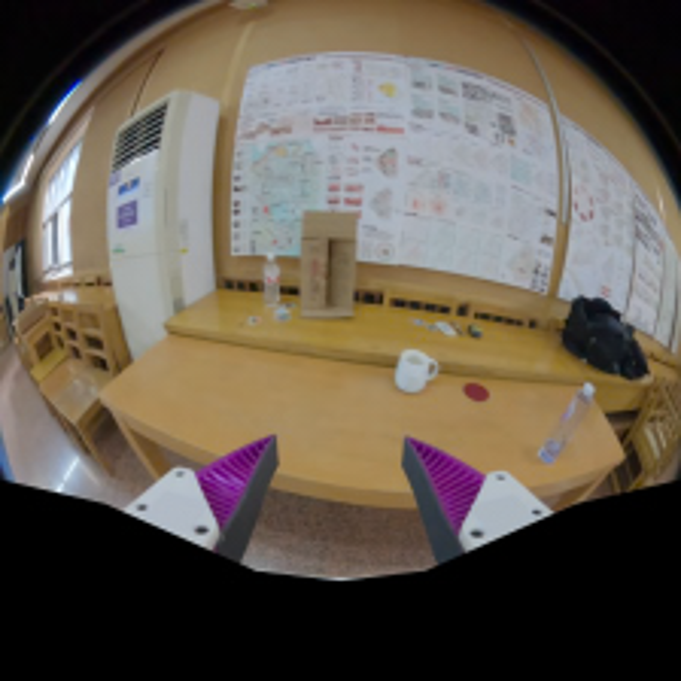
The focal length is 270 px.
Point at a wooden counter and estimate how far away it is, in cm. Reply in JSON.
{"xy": [305, 411], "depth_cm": 64.3}
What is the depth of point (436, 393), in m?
0.733
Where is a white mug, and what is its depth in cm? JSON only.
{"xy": [414, 372], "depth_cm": 68.8}
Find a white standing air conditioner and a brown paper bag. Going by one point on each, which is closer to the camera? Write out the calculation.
White standing air conditioner: at (162, 190), depth ≈ 73.5 cm
Brown paper bag: at (329, 262), depth ≈ 106.0 cm
Depths: 73.5 < 106.0
Closer: white standing air conditioner
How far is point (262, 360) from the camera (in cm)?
83.4
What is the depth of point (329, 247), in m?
1.031
